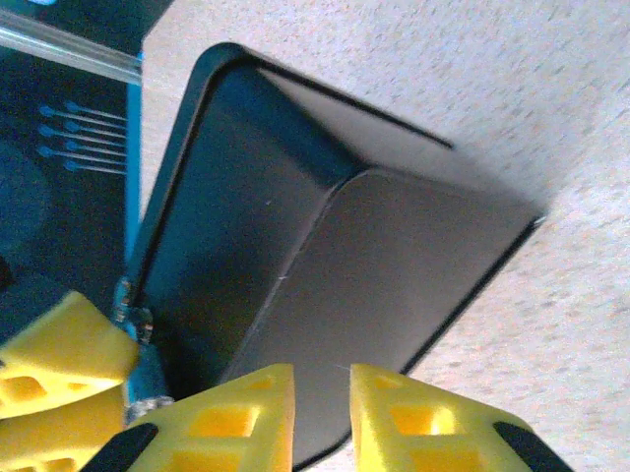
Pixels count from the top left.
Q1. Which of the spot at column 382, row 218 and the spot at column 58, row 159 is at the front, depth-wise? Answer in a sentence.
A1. Of the spot at column 382, row 218 and the spot at column 58, row 159, the shallower in depth is the spot at column 382, row 218.

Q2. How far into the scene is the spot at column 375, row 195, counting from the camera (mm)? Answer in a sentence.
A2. The camera sees the spot at column 375, row 195 at a depth of 109 mm.

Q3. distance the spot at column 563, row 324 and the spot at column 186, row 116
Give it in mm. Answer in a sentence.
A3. The segment joining the spot at column 563, row 324 and the spot at column 186, row 116 has a length of 213 mm.

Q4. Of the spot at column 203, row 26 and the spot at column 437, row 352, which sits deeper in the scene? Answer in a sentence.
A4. Of the spot at column 203, row 26 and the spot at column 437, row 352, the one sitting further away is the spot at column 203, row 26.

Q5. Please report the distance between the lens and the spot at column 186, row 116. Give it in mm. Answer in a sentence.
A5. Seen from the camera, the spot at column 186, row 116 lies at a depth of 139 mm.

